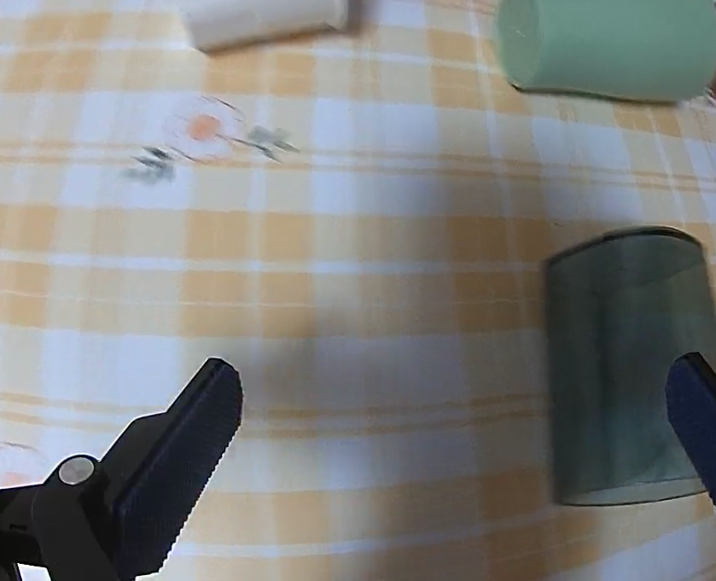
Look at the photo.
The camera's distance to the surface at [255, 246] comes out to 7.9 inches.
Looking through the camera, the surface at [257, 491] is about 6.9 inches away.
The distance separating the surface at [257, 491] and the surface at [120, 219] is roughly 4.5 inches.
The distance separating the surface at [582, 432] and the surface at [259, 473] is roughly 4.5 inches.
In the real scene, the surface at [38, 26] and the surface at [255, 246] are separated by 6.6 inches, point to point.
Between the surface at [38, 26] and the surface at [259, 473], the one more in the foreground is the surface at [259, 473].
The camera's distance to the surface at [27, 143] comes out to 7.6 inches.
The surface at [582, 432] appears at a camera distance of 6.8 inches.
